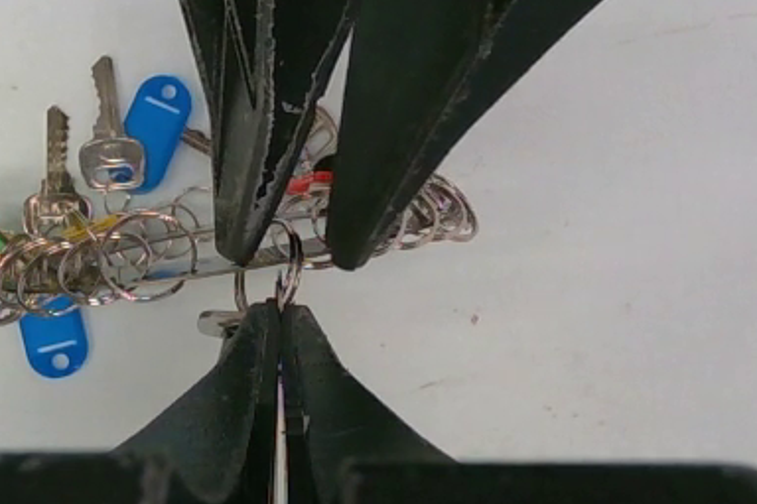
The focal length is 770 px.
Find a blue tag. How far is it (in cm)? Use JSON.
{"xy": [156, 117], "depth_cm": 30.2}
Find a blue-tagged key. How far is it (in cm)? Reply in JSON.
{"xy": [56, 345], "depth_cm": 28.8}
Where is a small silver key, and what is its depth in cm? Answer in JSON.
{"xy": [113, 158], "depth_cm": 29.3}
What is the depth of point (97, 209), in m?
0.296
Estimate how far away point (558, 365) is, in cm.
36.8
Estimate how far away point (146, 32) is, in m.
0.306
